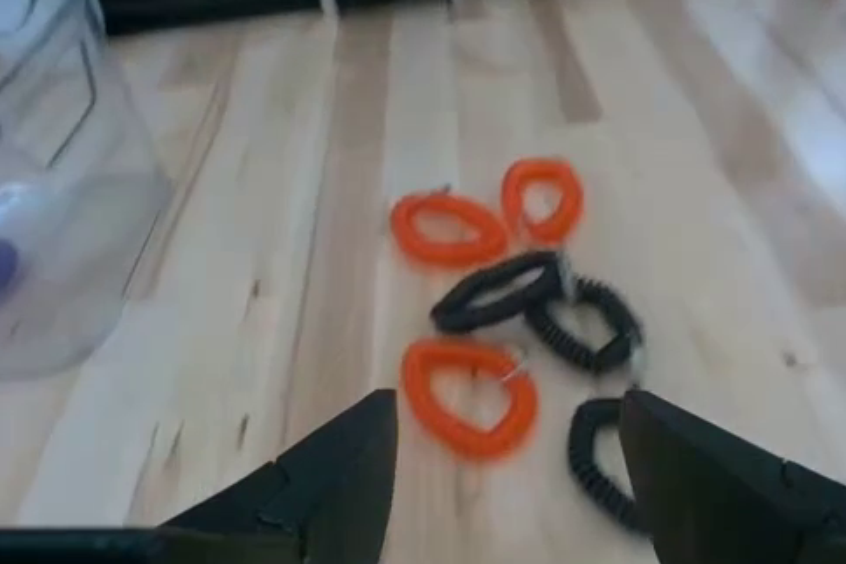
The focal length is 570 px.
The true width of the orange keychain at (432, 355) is 2.0 inches.
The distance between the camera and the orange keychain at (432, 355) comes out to 9.3 inches.
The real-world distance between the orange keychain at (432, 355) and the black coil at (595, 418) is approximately 2.8 inches.
